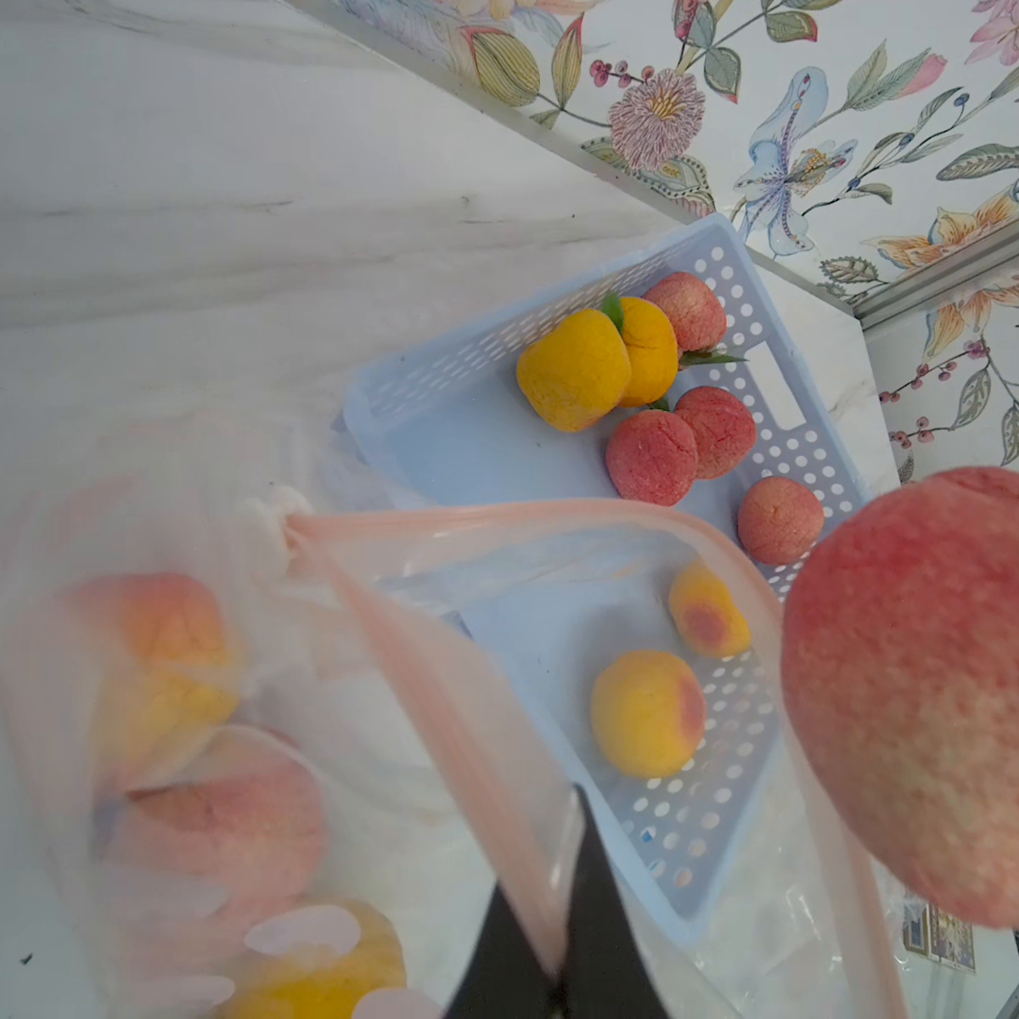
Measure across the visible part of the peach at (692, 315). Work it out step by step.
True size ≈ 5.5 cm
Endpoints: (665, 278), (714, 345)
Size in the image = √((714 − 665)² + (345 − 278)²) = 83 px
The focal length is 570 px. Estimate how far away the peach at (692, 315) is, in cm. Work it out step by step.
Depth = focal length × true size / size in the image = 570 × 5.5 / 83 = 37.8 cm
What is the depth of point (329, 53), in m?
0.332
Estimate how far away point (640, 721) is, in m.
0.287
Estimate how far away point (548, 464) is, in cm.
34.8
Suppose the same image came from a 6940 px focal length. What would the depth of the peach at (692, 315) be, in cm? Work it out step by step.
Depth = focal length × true size / size in the image = 6940 × 5.5 / 83 = 459.9 cm
